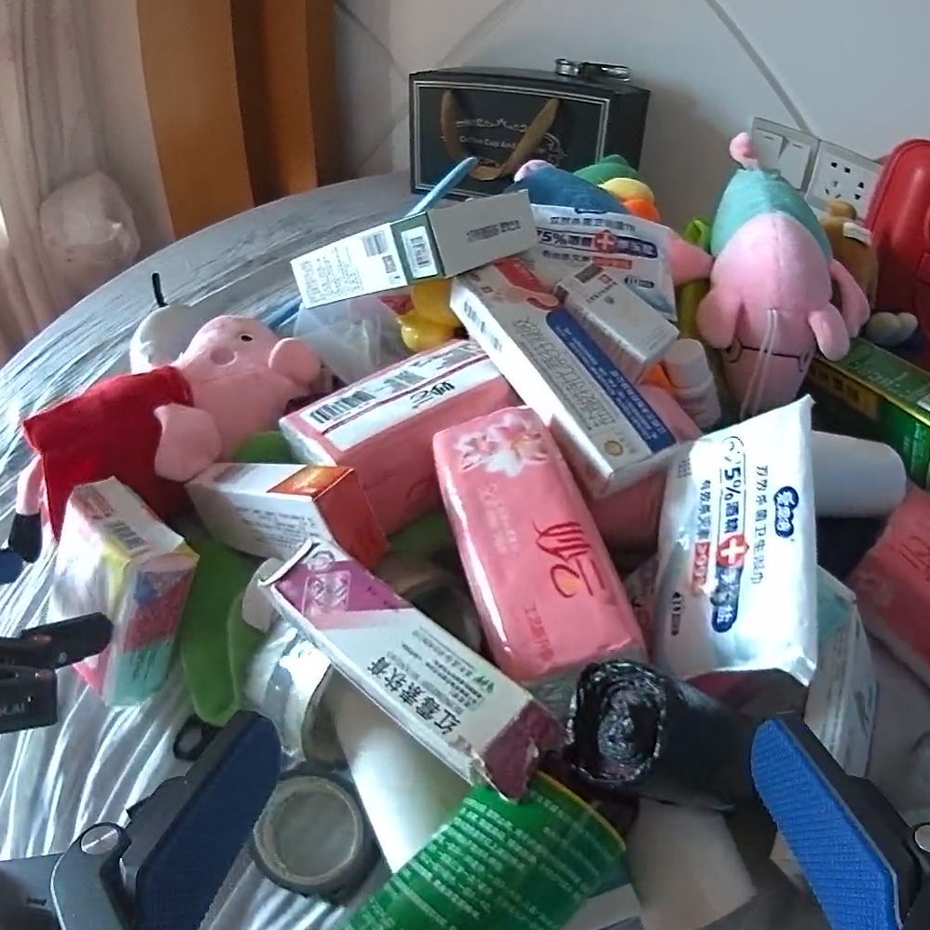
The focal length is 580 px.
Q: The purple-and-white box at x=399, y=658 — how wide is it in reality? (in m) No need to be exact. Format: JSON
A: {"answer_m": 0.03}
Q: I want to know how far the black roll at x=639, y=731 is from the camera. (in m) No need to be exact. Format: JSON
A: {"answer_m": 0.14}
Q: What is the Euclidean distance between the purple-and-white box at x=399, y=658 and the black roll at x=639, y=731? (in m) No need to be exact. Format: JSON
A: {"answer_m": 0.07}
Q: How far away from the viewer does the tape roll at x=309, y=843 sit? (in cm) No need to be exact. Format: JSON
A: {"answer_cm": 21}
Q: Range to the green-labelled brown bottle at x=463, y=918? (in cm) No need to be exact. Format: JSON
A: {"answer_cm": 13}
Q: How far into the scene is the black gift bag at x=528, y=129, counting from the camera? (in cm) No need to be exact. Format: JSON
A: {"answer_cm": 51}
